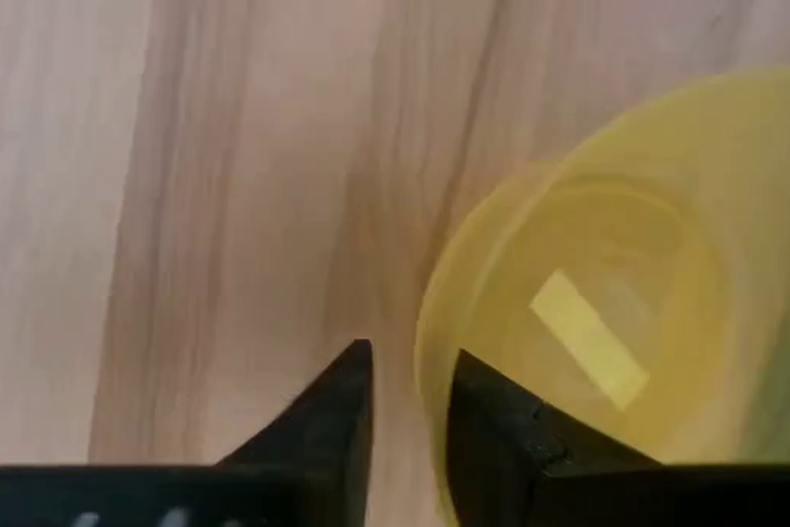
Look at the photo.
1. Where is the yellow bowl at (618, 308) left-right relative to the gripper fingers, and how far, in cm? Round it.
6 centimetres to the right.
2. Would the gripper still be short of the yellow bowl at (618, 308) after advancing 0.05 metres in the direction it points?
Nope.
